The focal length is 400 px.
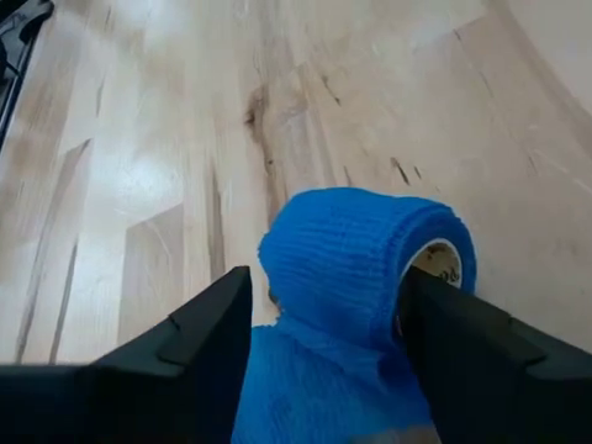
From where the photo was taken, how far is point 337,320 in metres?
0.10

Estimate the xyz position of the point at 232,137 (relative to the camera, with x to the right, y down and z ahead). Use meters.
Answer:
(-0.038, -0.050, 0.235)

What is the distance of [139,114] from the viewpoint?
0.30 meters

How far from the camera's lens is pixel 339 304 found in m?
0.10

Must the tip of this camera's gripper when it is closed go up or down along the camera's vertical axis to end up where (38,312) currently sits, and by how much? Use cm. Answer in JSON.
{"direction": "down", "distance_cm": 4.0}

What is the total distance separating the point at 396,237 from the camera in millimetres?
94

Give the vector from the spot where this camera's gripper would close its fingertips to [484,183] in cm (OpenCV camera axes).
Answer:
(6.2, -3.2, 4.1)

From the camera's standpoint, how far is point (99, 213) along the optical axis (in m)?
0.27

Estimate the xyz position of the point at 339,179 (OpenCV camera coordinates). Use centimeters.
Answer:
(2.0, -2.0, 18.4)

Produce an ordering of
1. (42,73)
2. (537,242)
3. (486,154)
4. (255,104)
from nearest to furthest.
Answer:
(537,242)
(486,154)
(255,104)
(42,73)

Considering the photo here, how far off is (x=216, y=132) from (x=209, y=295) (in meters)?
0.18

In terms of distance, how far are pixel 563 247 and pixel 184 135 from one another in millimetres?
216

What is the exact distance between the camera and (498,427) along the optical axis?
0.213 ft

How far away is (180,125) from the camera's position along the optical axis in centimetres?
26.6

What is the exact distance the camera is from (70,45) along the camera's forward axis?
0.43 metres

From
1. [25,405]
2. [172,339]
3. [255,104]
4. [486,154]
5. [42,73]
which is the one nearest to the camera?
[25,405]

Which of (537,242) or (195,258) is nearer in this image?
(537,242)

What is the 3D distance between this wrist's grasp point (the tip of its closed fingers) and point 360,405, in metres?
0.04

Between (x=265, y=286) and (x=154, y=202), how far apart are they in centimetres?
10.7

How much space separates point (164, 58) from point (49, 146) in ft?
0.44

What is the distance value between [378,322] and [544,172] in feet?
0.30

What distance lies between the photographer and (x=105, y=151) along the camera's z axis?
0.983 feet

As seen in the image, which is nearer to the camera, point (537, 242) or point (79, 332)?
point (537, 242)

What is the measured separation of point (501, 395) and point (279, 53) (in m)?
0.23

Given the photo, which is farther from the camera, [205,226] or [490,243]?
[205,226]

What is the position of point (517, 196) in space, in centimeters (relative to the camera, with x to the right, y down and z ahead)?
(7.9, -0.9, 14.2)

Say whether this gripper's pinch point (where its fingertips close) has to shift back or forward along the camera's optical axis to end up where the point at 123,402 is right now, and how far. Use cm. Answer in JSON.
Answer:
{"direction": "back", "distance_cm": 7.1}
